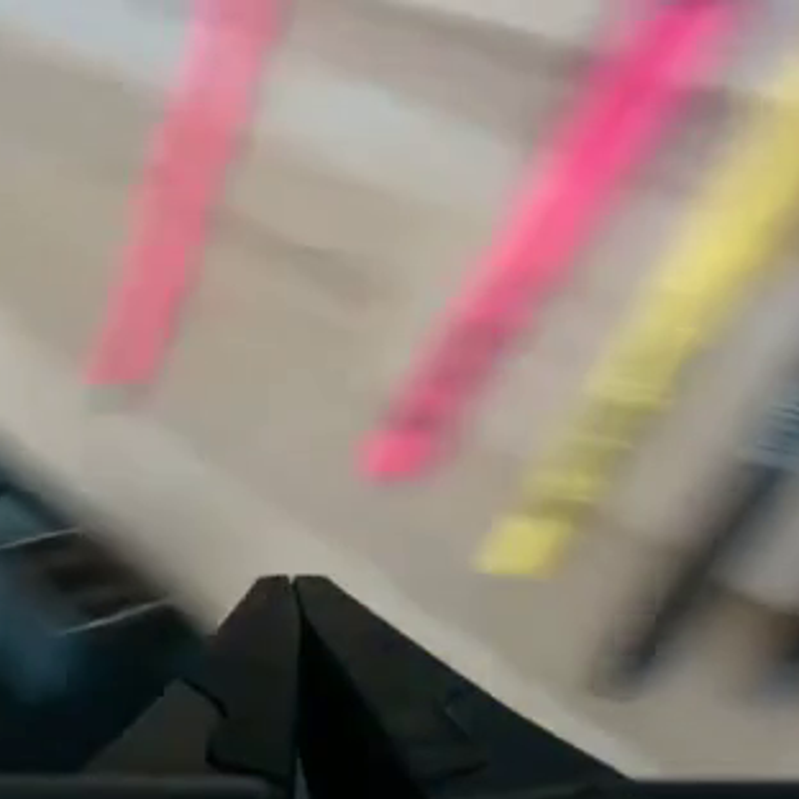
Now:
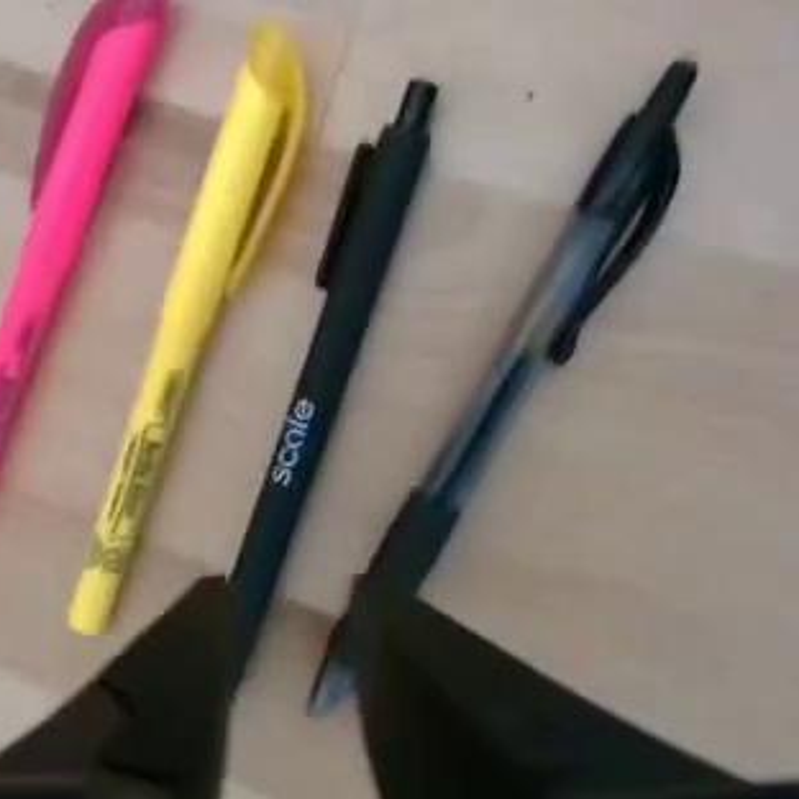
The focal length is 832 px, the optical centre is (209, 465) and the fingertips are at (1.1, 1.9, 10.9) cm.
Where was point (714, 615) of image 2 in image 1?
out of view
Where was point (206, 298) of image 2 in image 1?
[732, 275]
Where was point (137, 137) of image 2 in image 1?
[679, 118]
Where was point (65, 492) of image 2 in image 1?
[518, 440]
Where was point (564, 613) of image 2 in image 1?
out of view
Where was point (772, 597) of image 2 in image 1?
out of view
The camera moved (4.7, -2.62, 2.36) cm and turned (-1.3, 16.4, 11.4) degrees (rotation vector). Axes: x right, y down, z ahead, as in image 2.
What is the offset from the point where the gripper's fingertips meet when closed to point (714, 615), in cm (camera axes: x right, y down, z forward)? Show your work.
Same point in image 1: out of view, so can't triangulate
Estimated depth ≈ 16.1 cm
Right of the camera = (x - centre x) * depth / focal length = (714 - 209) * 16.1 / 832 = 9.8 cm
Down from the camera = (y - centre y) * depth / focal length = (615 - 465) * 16.1 / 832 = 2.9 cm
Offset = (right, down, depth) - fingertips = (9.8, 2.9, 16.1) - (1.1, 1.9, 10.9) = (8.7, 1.0, 5.2) cm
Between the fingers? no
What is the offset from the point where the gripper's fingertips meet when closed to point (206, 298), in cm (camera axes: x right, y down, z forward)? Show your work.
Same point in image 1: (732, 275)
Lens distortion: small
Corrected for the turn = (732, 275) rotated by (1.3, -16.4, -11.4) degrees = (405, 211)
Shift in x = 405 - 206 = 199 px
Pixels from centre = 405 - 209 = 196 px
Depth = (focal length * move right - pixels from centre * move ahead) / shift = (832 * 4.7 - 196 * 2.36) / 199 = (3910.4 - 462.56) / 199 = 3447.84 / 199 = 17.3 cm
Right of the camera = (x - centre x) * depth / focal length = (206 - 209) * 17.3 / 832 = -0.1 cm
Down from the camera = (y - centre y) * depth / focal length = (298 - 465) * 17.3 / 832 = -3.5 cm
Offset = (right, down, depth) - fingertips = (-0.1, -3.5, 17.3) - (1.1, 1.9, 10.9) = (-1.2, -5.4, 6.4) cm
Between the fingers? no
